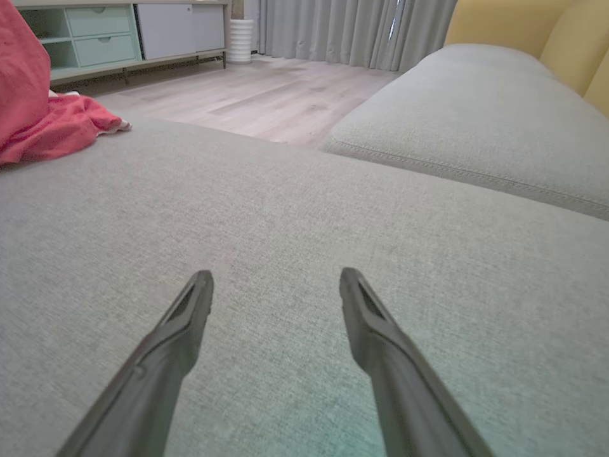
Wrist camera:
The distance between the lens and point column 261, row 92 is 220.9 cm.
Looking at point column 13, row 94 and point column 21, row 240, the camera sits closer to point column 21, row 240.
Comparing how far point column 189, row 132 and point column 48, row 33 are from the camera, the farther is point column 48, row 33.
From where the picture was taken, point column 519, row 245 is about 22.3 cm away.
